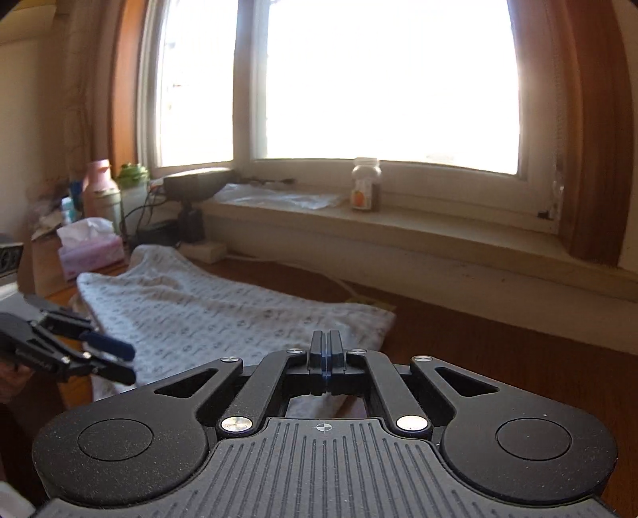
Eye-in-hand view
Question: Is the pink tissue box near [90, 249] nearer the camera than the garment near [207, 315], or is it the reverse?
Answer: That's the garment.

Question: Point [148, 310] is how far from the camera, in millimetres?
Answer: Depth: 348 mm.

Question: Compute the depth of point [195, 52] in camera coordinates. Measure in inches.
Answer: Point [195, 52] sits about 29.0 in away.

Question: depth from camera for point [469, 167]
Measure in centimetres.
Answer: Estimated at 42.7 cm.

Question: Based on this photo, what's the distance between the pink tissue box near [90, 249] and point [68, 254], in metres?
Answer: About 0.055 m apart.

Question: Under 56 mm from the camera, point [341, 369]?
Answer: No

